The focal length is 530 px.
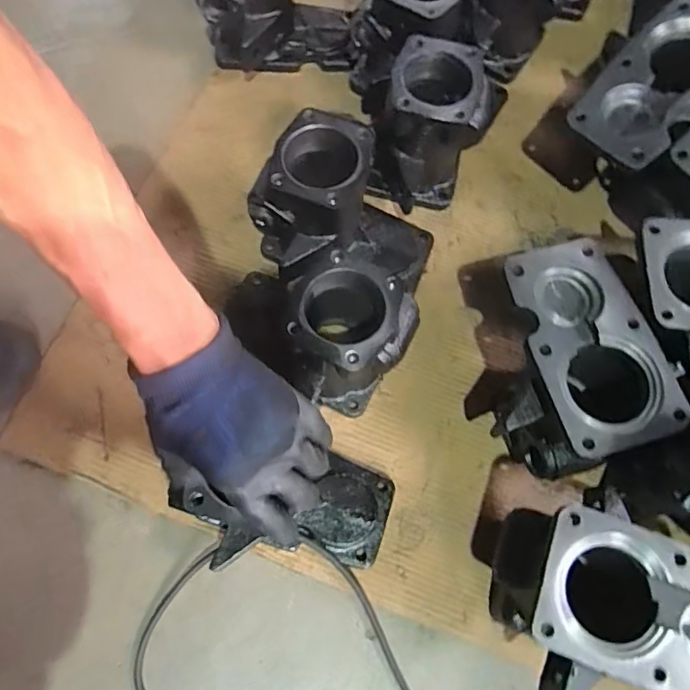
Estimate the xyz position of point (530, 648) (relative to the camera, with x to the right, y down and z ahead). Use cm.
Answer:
(17.7, 29.1, 49.2)

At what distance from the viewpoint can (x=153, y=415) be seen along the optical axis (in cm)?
33.3

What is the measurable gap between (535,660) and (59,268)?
0.52 meters

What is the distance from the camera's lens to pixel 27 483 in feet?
1.70

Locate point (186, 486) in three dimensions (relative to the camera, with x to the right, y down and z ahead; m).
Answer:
(-0.125, 0.112, 0.399)

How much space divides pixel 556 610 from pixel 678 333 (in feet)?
0.93

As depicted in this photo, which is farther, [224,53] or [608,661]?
[224,53]

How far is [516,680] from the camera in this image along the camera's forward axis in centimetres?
48.6

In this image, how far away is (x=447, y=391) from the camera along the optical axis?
581 millimetres

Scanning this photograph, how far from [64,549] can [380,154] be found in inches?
21.31

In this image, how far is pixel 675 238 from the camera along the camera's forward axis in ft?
1.70

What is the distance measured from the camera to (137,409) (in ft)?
1.77

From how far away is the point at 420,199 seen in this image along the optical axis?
0.65m

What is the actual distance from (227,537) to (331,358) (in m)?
0.18

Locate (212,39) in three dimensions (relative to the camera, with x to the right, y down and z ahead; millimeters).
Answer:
(-173, -392, 715)

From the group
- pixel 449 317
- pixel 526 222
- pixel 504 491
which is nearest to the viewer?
pixel 504 491

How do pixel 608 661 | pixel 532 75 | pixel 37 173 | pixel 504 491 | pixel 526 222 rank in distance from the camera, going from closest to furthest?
pixel 37 173, pixel 608 661, pixel 504 491, pixel 526 222, pixel 532 75

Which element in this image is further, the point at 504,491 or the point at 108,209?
the point at 504,491

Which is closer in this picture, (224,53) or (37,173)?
(37,173)

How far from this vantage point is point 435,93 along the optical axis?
0.61 metres

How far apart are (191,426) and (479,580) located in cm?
35.0

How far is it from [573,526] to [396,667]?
0.720 ft

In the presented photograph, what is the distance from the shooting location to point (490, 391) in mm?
582
